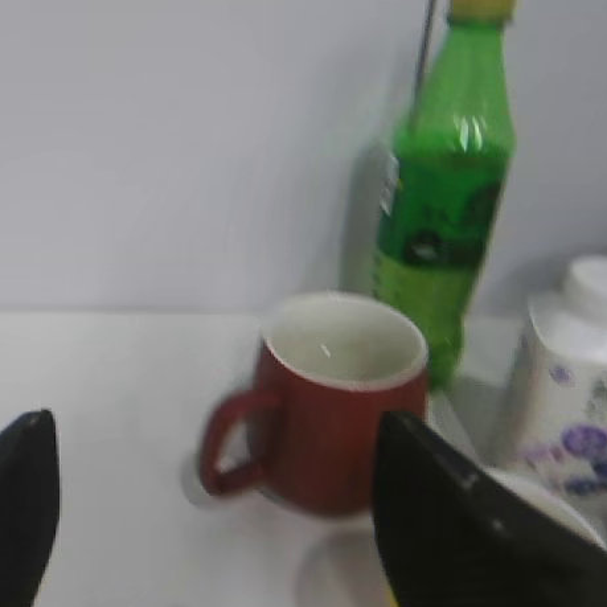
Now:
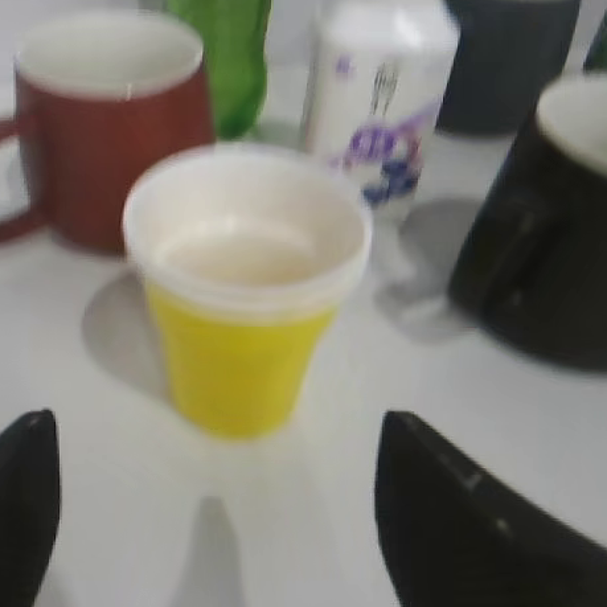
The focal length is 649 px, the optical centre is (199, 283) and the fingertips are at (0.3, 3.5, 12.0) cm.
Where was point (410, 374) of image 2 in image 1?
out of view
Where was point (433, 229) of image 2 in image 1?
out of view
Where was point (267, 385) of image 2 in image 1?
out of view
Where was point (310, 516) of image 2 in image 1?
out of view
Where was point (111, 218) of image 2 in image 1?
[330, 489]
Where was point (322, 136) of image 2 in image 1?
[531, 429]
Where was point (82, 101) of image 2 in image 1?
[318, 383]
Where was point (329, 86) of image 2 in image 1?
[544, 387]
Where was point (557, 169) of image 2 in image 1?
out of view
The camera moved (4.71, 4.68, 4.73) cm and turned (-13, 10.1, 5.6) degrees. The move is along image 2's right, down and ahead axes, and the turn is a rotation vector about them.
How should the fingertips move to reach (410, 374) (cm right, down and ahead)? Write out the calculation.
In image 1: out of view, so can't triangulate
Depth: about 25.2 cm
Right of the camera = (x - centre x) * depth / focal length = (410 - 199) * 25.2 / 649 = 8.2 cm
Down from the camera = (y - centre y) * depth / focal length = (374 - 283) * 25.2 / 649 = 3.5 cm
From the fingertips = (right, down, depth) - fingertips = (8.2, 3.5, 25.2) - (0.3, 3.5, 12.0) = (7.9, 0.0, 13.2) cm
Is that point where the fingertips would close? no
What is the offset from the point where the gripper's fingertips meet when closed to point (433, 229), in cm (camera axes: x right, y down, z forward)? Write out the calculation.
In image 1: out of view, so can't triangulate
Depth: about 31.8 cm
Right of the camera = (x - centre x) * depth / focal length = (433 - 199) * 31.8 / 649 = 11.5 cm
Down from the camera = (y - centre y) * depth / focal length = (229 - 283) * 31.8 / 649 = -2.6 cm
From the fingertips = (right, down, depth) - fingertips = (11.5, -2.6, 31.8) - (0.3, 3.5, 12.0) = (11.2, -6.1, 19.8) cm
Is that point where the fingertips would close? no
